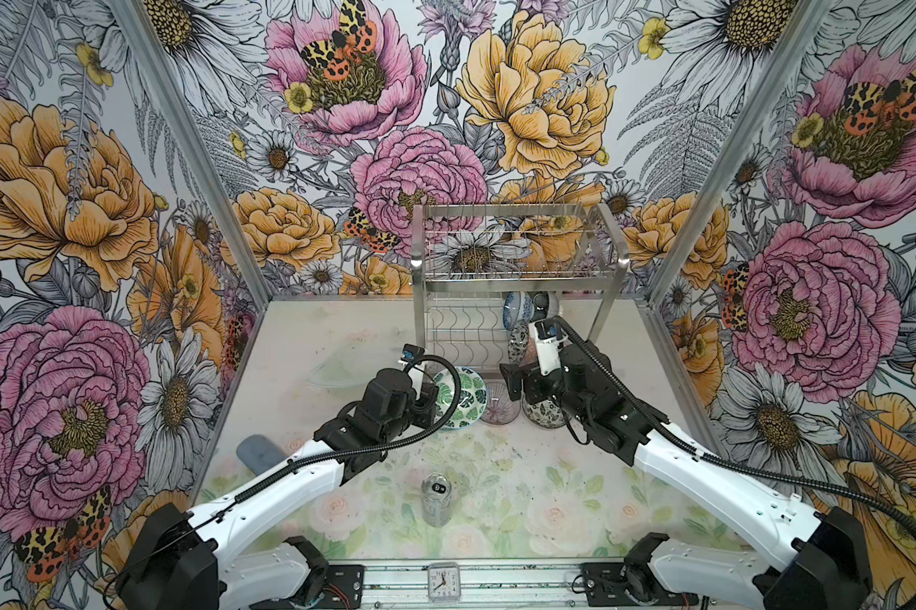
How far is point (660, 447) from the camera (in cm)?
51.7
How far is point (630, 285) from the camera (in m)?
1.26
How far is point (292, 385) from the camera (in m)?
1.02
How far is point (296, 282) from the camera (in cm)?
121.7
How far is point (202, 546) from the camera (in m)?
0.41
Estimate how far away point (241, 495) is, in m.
0.47
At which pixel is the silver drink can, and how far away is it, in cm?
(436, 488), 72.8 cm
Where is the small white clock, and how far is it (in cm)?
(443, 580), 74.3 cm
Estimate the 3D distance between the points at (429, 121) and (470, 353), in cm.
54.3
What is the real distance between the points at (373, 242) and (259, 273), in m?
0.35
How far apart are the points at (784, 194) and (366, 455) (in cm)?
93.7
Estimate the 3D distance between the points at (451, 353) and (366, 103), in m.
0.59
